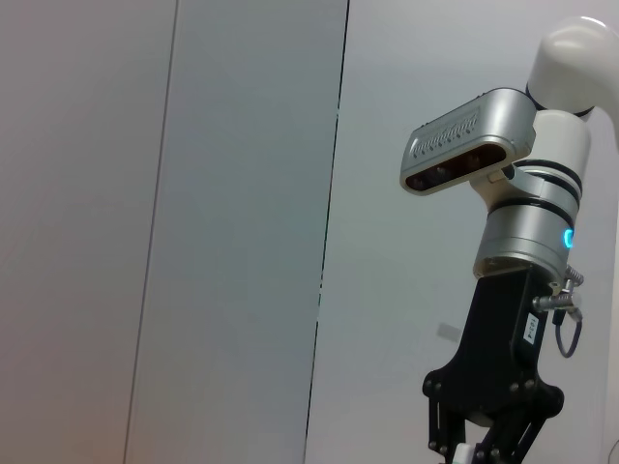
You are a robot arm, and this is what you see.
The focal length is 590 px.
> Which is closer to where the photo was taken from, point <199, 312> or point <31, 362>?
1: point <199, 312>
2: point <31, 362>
2
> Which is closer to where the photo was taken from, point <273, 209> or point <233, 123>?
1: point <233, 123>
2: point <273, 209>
1
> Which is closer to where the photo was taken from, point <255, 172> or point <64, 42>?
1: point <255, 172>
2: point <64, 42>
2
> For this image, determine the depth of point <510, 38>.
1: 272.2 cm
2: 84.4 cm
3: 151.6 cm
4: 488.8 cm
2
